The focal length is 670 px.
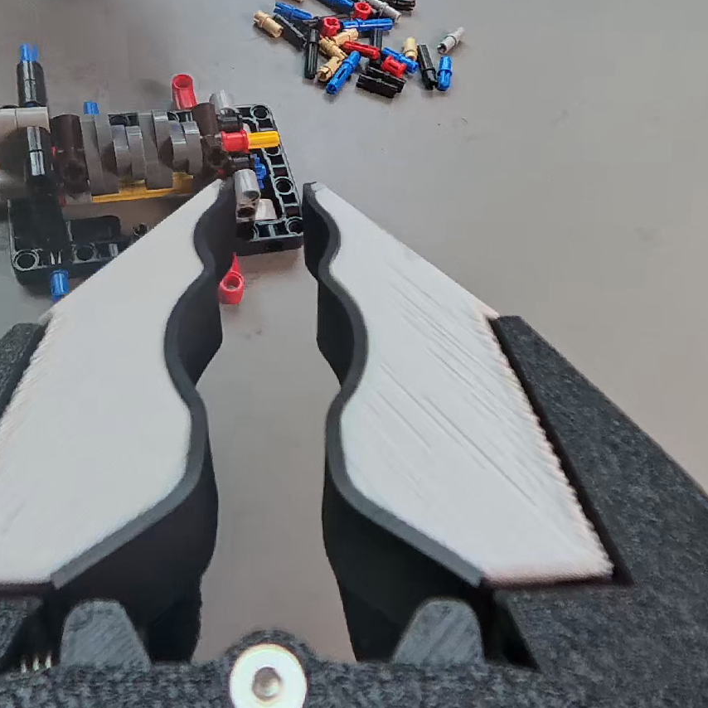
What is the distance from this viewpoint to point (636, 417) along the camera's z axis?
225 mm

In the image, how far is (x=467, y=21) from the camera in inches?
11.44

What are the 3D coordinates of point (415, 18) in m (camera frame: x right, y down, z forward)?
(0.026, -0.149, 0.282)

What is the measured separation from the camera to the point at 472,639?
6.4 cm

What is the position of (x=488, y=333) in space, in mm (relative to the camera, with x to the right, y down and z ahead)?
(18, -4, 97)

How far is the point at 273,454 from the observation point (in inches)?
7.27

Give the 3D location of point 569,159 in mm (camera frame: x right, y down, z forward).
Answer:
(84, -79, 269)

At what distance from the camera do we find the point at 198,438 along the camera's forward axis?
0.255 feet

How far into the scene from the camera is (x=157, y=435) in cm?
7.7

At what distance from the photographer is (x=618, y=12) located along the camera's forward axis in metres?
0.325

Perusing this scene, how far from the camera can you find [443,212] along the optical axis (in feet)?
0.784

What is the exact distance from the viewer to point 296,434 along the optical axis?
0.189 m
